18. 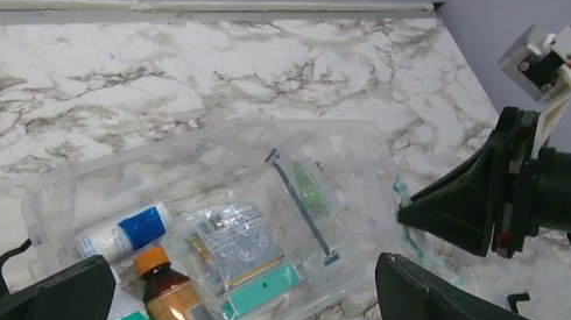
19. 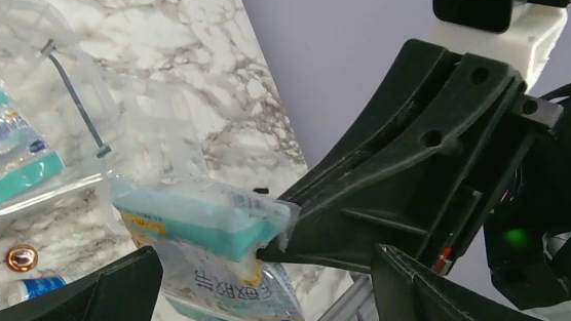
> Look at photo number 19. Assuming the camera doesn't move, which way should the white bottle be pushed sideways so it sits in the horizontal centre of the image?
right
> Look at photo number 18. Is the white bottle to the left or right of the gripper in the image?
left
